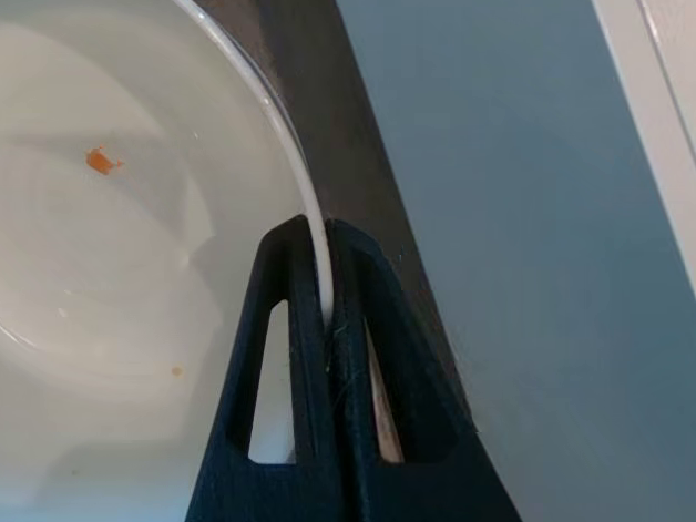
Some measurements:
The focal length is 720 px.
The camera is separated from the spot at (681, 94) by thirty-one centimetres.
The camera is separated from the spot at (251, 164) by fifteen centimetres.
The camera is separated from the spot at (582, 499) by forty-five centimetres.
